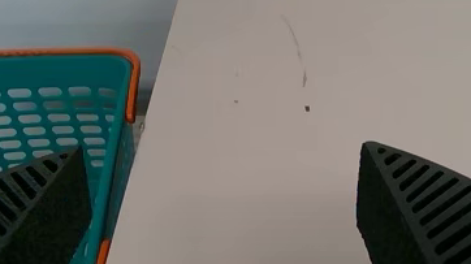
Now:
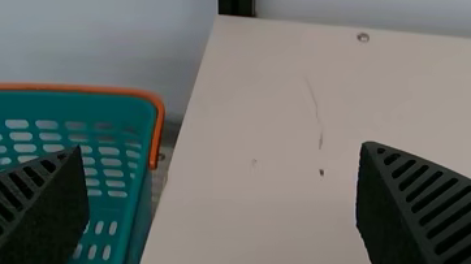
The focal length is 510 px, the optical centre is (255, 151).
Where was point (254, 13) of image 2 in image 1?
out of view
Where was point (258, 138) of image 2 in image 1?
[238, 81]
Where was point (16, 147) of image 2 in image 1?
out of view
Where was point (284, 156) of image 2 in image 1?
[267, 97]
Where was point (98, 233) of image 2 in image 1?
hidden
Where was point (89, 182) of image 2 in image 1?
hidden
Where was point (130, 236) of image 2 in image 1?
[110, 190]
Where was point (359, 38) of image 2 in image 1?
out of view
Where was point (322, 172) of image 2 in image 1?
[307, 110]
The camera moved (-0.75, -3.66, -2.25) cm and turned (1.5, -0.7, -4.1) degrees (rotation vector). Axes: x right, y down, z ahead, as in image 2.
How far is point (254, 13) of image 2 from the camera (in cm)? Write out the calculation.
Same point in image 1: out of view, so can't triangulate
Depth: about 60.8 cm
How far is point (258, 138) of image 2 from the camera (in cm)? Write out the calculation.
Same point in image 1: (238, 81)
Lens distortion: small
Corrected for the turn = (238, 81) rotated by (-1.5, 0.7, 4.1) degrees = (249, 94)
Disparity in y = 94 - 138 = -44 px
Pixels from centre = 94 - 151 = -57 px
Depth = (focal length * move down - pixels from centre * move ahead) / disparity = (510 * (-3.66) - (-57) * (-2.25)) / (-44) = (-1866.6 - 128.25) / (-44) = -1994.85 / (-44) = 45.3 cm
